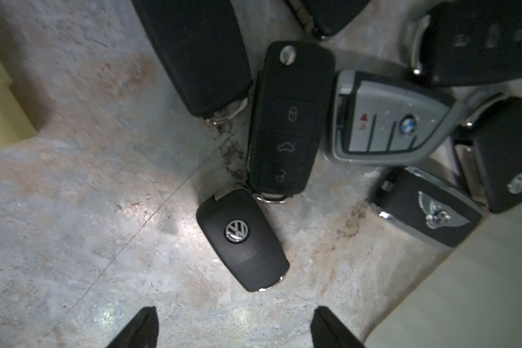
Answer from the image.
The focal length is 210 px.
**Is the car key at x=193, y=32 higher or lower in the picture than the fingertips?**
higher

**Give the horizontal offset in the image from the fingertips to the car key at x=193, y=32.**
15 millimetres to the left

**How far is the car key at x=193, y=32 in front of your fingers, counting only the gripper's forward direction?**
about 37 millimetres

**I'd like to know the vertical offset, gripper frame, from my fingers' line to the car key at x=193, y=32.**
103 millimetres up

